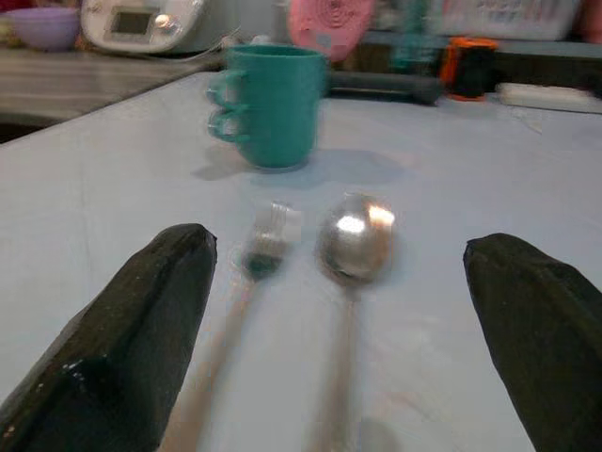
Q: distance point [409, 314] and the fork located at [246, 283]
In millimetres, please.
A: Roughly 85 mm.
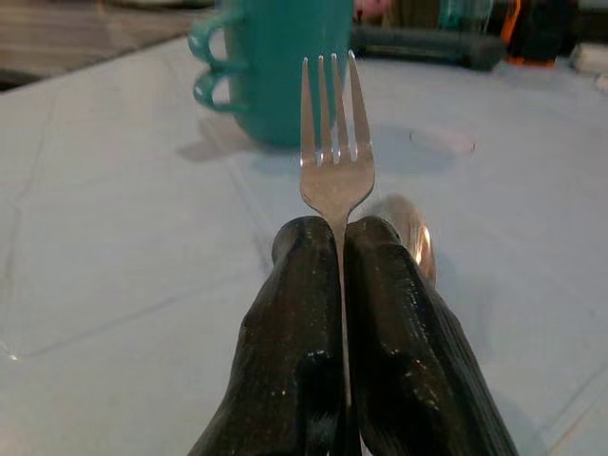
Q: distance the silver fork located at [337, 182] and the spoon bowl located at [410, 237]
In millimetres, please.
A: Roughly 46 mm.
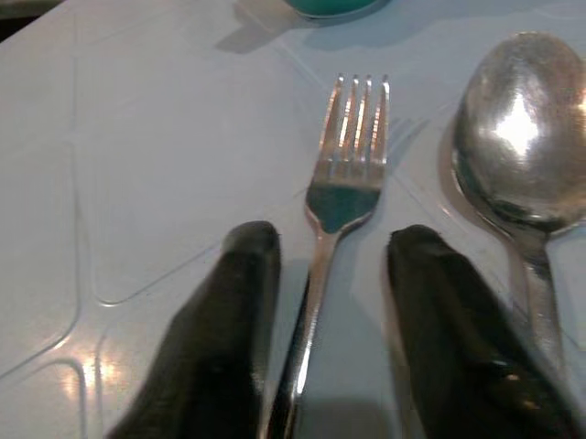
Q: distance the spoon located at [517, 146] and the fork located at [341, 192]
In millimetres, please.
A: Roughly 49 mm.
